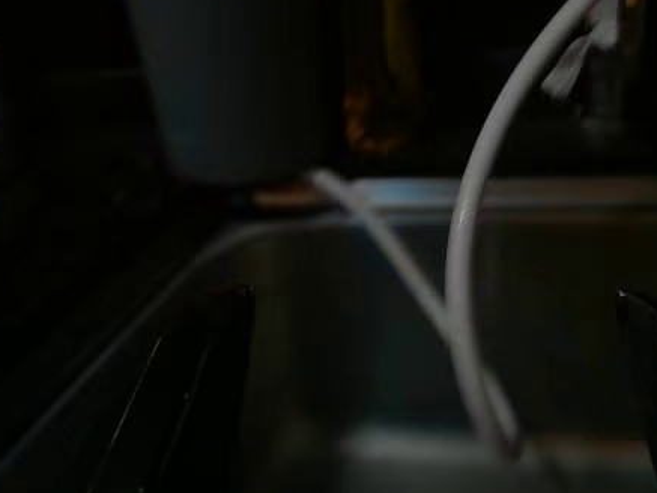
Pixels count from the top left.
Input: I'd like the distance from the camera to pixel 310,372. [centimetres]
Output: 43.1 cm
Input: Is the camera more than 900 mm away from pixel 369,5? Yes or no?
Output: no
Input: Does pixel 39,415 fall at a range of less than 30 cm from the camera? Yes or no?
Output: yes
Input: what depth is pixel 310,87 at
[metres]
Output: 0.387 m
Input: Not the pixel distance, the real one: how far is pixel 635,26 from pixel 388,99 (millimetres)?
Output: 163 mm
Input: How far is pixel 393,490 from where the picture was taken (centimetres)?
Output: 42.9 cm
